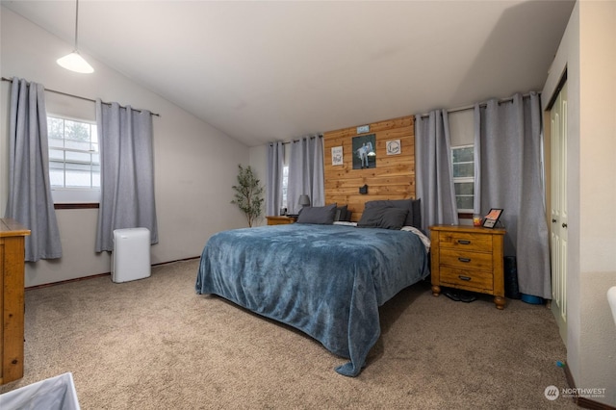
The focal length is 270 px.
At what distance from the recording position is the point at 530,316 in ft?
7.77

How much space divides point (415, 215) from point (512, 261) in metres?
1.09

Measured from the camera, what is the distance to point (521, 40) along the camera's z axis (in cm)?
224

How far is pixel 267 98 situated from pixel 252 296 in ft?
9.14

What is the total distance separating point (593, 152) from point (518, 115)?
1810mm

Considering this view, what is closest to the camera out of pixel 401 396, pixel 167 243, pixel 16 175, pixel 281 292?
pixel 401 396

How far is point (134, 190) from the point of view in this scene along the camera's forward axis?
4.03 m

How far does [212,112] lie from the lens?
4645mm

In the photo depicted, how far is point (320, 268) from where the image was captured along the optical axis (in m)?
1.91

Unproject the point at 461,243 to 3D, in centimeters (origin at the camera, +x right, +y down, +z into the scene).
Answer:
(152, 38, 271)

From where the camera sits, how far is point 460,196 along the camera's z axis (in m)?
3.37

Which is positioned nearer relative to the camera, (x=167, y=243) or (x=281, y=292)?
(x=281, y=292)

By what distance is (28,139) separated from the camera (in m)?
3.21

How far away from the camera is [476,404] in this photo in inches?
52.6

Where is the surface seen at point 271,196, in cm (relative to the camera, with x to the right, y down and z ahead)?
(-70, -16, 531)

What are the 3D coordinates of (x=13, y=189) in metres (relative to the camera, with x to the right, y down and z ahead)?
(-3.32, -0.18, 3.10)

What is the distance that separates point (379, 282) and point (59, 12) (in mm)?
4477

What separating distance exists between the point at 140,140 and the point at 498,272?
4863mm

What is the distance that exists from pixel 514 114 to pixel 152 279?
15.5 ft

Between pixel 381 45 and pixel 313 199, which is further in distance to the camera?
pixel 313 199

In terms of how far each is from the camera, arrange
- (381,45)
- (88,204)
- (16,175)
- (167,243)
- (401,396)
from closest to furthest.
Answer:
1. (401,396)
2. (381,45)
3. (16,175)
4. (88,204)
5. (167,243)

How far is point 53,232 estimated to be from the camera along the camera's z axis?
3357mm

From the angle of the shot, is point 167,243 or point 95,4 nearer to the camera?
point 95,4
